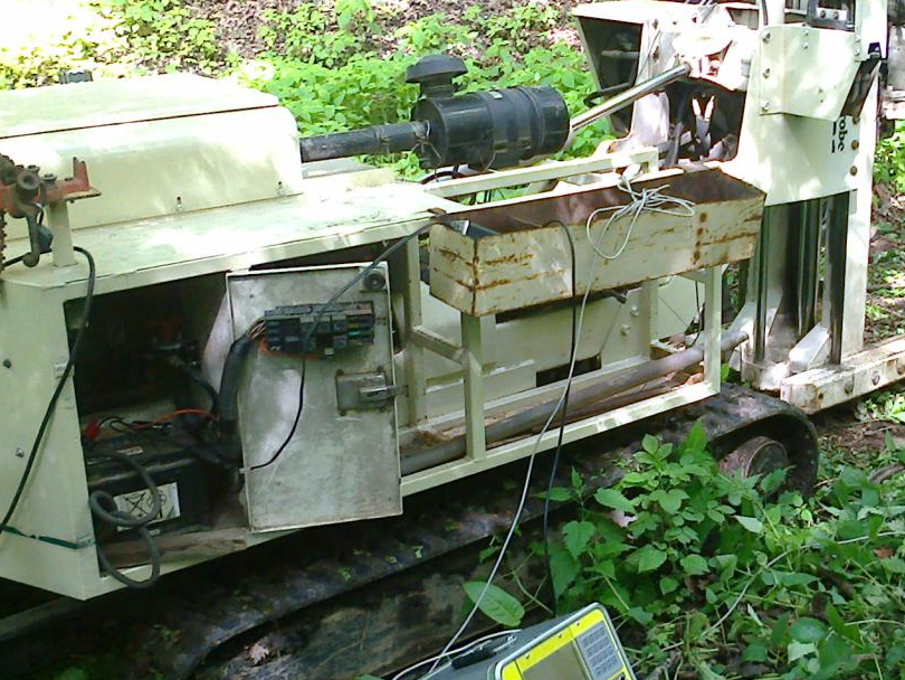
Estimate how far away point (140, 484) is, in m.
3.564
